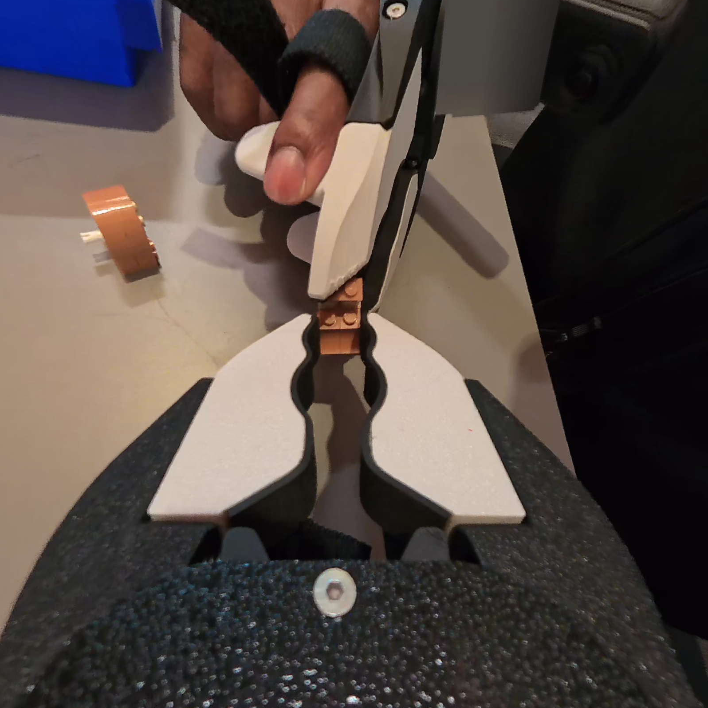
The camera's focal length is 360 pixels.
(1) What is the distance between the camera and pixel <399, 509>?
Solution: 2.7 inches
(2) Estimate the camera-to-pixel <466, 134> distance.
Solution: 11.4 inches
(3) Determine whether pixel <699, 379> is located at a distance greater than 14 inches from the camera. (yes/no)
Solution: no
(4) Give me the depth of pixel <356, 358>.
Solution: 7.7 inches
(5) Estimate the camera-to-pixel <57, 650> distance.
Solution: 1.8 inches
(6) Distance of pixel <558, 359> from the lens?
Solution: 10.0 inches
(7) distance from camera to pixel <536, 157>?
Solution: 11.0 inches
